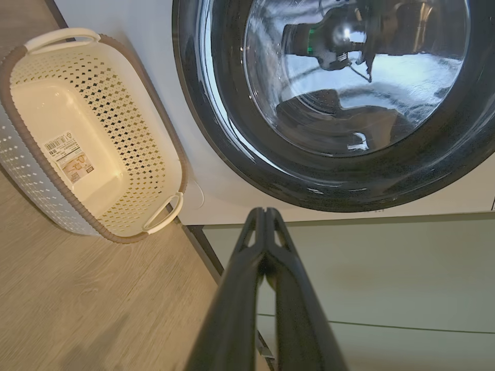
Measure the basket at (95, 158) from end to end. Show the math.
Physical size ≈ 28.5 cm
Edges: (28, 41), (141, 238)
Size in the image = √((141 - 28)² + (238 - 41)²) = 227 px
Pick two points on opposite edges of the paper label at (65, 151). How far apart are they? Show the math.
Physical size ≈ 7.7 cm
Edges: (56, 137), (82, 176)
Size in the image = √((82 - 56)² + (176 - 137)²) = 47 px
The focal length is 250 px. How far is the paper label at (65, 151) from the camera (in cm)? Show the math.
Depth = focal length · physical size / size in the image = 250 · 7.7 / 47 = 41.0 cm
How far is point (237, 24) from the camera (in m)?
0.353
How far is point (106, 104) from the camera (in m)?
0.457
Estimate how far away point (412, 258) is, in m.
0.500
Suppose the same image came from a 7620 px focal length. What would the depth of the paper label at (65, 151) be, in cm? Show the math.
Depth = focal length · physical size / size in the image = 7620 · 7.7 / 47 = 1248.4 cm
